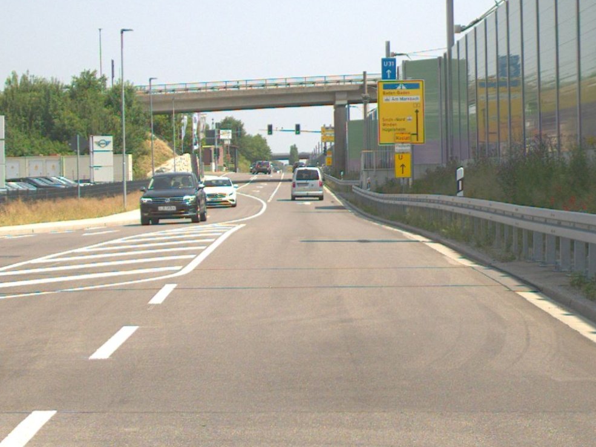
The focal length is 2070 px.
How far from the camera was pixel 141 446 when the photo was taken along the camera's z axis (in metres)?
10.5

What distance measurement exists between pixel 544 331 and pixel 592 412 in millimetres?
5621

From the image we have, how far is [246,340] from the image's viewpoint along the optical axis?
54.7 feet

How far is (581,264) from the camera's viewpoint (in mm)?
24748

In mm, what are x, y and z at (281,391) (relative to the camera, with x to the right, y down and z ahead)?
(-103, 1033, 12915)

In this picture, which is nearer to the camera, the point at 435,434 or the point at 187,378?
the point at 435,434

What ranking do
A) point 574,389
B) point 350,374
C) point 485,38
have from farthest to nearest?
1. point 485,38
2. point 350,374
3. point 574,389

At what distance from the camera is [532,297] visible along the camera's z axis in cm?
2128

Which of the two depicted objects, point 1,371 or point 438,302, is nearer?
point 1,371

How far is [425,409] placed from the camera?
11.9 meters

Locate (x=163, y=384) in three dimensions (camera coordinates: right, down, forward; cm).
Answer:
(-86, 102, 1326)

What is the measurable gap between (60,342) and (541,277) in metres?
9.21

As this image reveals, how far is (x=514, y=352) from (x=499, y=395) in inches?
125

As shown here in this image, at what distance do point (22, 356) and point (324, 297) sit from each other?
6.59 m

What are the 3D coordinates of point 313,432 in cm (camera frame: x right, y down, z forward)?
(8, 109, 1097)

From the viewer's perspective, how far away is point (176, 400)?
12329mm

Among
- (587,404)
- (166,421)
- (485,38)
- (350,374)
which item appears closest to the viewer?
(166,421)

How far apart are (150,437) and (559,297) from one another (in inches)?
448

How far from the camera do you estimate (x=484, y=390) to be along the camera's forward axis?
12.9 metres

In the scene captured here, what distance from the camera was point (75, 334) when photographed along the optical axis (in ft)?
56.6

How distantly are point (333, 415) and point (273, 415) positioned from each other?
39 cm

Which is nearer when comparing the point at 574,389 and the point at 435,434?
the point at 435,434

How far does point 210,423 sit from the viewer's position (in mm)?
11279
